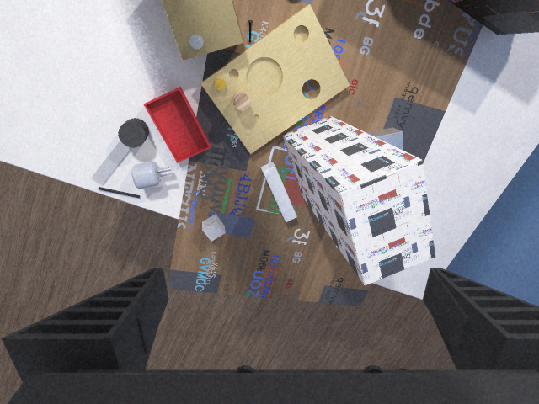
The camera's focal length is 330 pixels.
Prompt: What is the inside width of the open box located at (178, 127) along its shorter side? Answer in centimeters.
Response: About 5 centimeters

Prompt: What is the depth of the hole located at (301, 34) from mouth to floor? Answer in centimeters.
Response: About 1 centimeter

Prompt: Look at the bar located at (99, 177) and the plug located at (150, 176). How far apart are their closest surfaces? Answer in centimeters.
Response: About 2 centimeters

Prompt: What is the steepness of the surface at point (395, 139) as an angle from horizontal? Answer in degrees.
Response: About 0°

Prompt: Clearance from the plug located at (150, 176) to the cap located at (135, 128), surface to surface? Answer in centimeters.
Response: About 3 centimeters

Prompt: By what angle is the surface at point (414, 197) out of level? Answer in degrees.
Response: About 0°

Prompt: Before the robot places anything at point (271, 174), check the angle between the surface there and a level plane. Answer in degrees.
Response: About 1°

